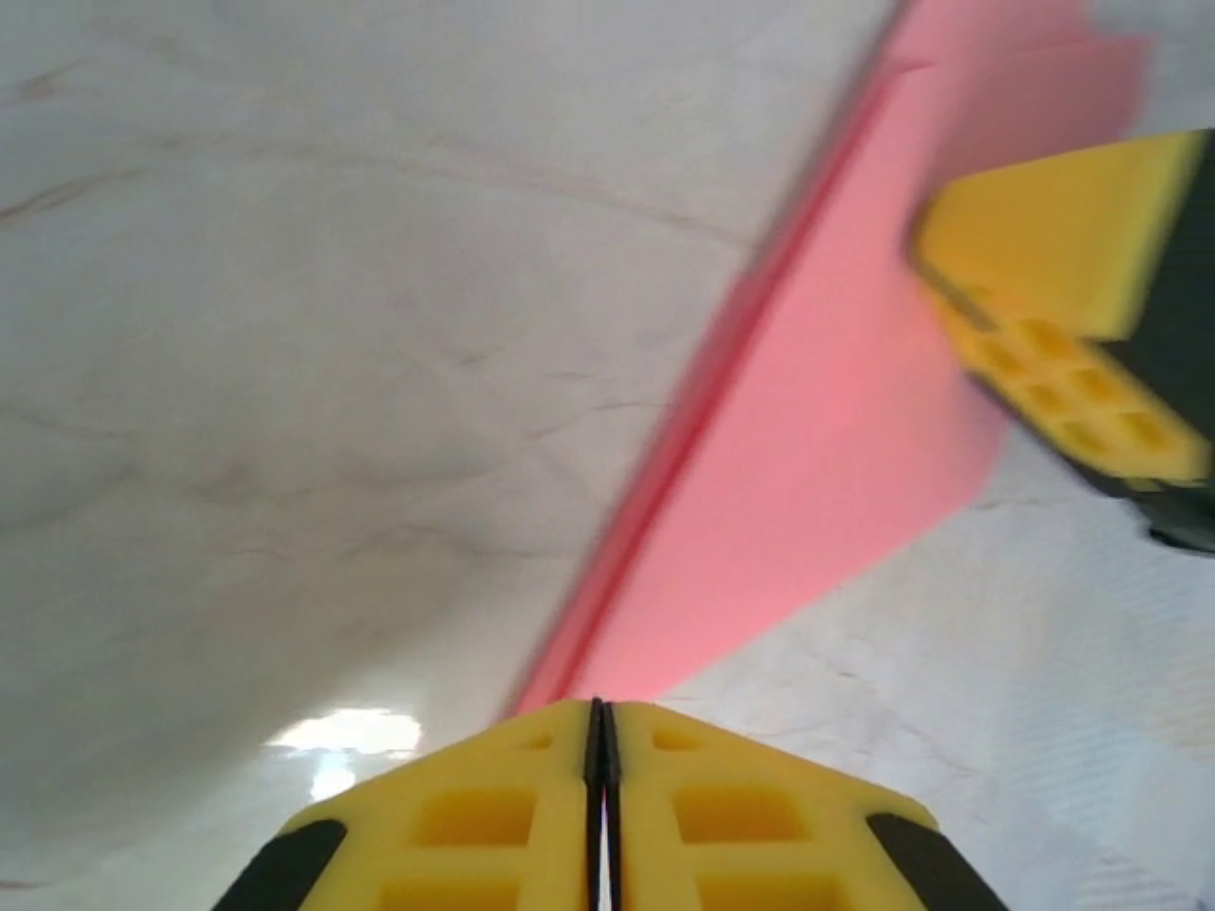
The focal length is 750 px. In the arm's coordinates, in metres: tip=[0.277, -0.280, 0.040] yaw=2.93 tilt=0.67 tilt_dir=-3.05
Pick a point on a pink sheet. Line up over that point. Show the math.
Pink sheet: at (824, 435)
Spot straight below the gripper: (505, 661)
Offset right in the image ≈ 0.068 m
Offset up in the image ≈ 0.025 m
Image right, in the arm's axes = (cos(yaw), sin(yaw)) = (cos(2.93), sin(2.93)) = (-0.978, 0.210)
Image up, in the arm's axes = (-sin(yaw), cos(yaw)) = (-0.210, -0.978)
Move = offset right × image right + offset up × image up = 0.068 × (-0.978, 0.210) + 0.025 × (-0.210, -0.978) = (-0.072, -0.010) m
Goal = tip + move = (0.277, -0.280) + (-0.072, -0.010) = (0.205, -0.290) m
Distance to move = √((-0.072)² + (-0.010)²) = 0.073 m
Lined up already (within 0.02 m)? 0.073 ≥ 0.02, so no
